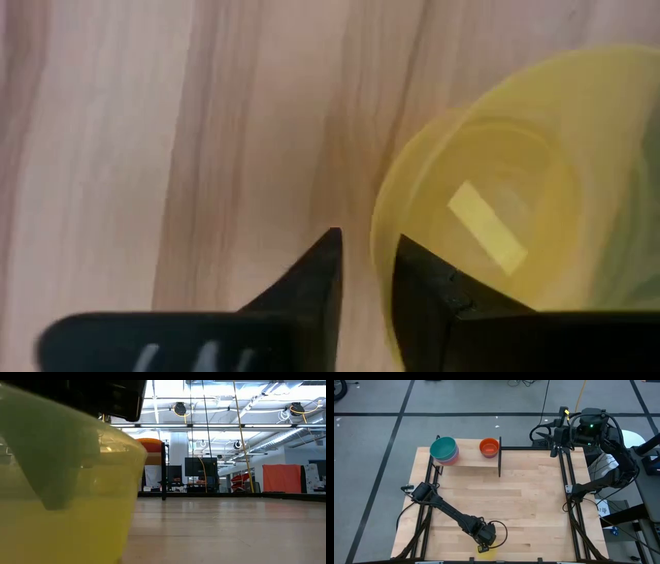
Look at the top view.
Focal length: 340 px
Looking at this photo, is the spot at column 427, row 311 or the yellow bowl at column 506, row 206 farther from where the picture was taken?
The yellow bowl at column 506, row 206.
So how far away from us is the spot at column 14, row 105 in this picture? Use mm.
98 millimeters.
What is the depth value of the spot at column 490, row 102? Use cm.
12.3 centimeters.
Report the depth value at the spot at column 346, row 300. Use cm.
12.9 centimeters.
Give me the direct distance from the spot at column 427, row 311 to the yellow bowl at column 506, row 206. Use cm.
8.4 centimeters.
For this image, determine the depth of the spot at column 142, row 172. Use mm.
108 millimeters.
